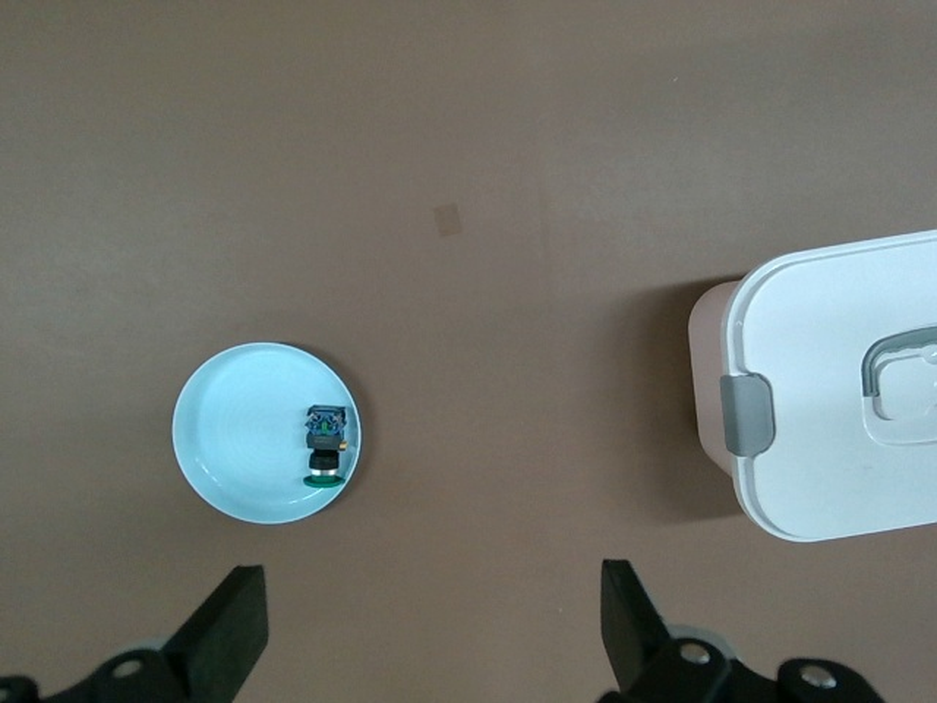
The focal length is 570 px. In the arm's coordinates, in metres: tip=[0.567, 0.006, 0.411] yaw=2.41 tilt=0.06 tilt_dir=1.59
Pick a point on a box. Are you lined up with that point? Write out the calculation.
Box: at (835, 396)
Spot straight below the gripper: (446, 365)
Offset right in the picture: about 0.309 m
Offset up in the picture: about -0.012 m
Picture right, in the arm's axes = (cos(yaw), sin(yaw)) = (cos(2.41), sin(2.41)) = (-0.744, 0.668)
Picture up, in the arm's axes = (-sin(yaw), cos(yaw)) = (-0.668, -0.744)
Move = offset right * picture right + offset up * picture up = 0.309 * (-0.744, 0.668) + (-0.012) * (-0.668, -0.744) = (-0.222, 0.215) m
New position = tip + move = (0.567, 0.006) + (-0.222, 0.215) = (0.345, 0.221) m
Distance to move = sqrt((-0.222)^2 + 0.215^2) = 0.309 m
Lined up (within 0.02 m)? 0.309 >= 0.02, so no
